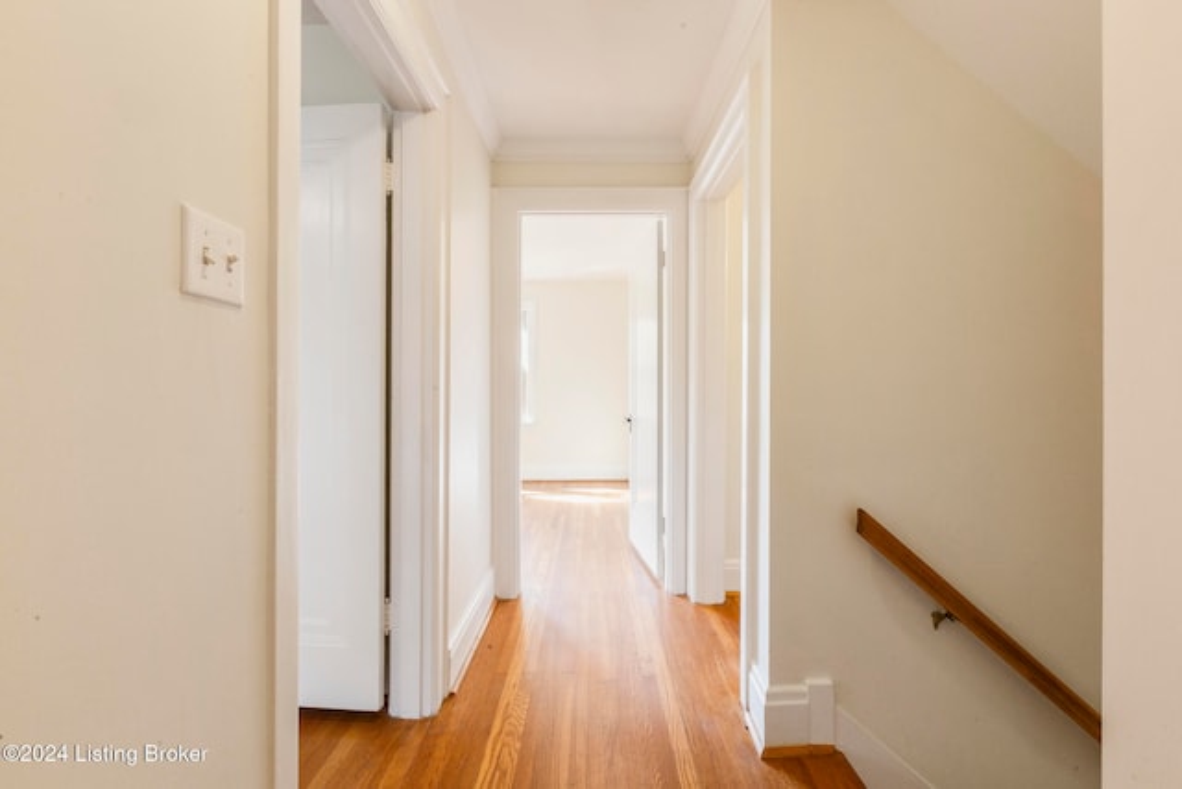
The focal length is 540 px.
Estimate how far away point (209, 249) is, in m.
0.746
